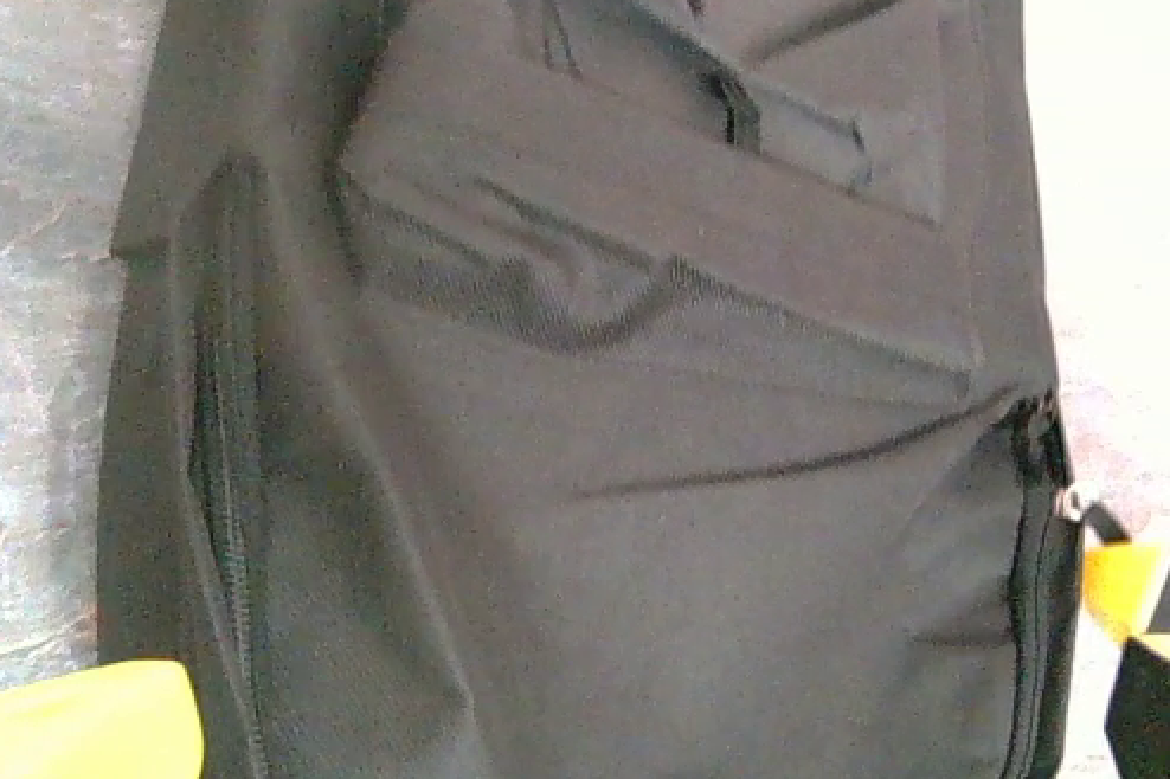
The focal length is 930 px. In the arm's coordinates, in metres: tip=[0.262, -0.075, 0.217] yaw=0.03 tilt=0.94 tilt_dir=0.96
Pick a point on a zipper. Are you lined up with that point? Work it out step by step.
Zipper: pixel (219, 391)
Where the gripper would land, going straight down: (235, 628)
Offset right in the image ≈ -0.007 m
Offset up in the image ≈ 0.054 m
Image right, in the arm's axes = (cos(yaw), sin(yaw)) = (cos(0.03), sin(0.03)) = (1.000, 0.030)
Image up, in the arm's axes = (-sin(yaw), cos(yaw)) = (-0.030, 1.000)
Move = offset right · image right + offset up · image up = -0.007 · (1.000, 0.030) + 0.054 · (-0.030, 1.000) = (-0.009, 0.054) m
Goal = tip + move = (0.262, -0.075) + (-0.009, 0.054) = (0.253, -0.021) m
Length of the move = √((-0.009)² + 0.054²) = 0.055 m
Lined up (within 0.02 m)? 0.055 ≥ 0.02, so no
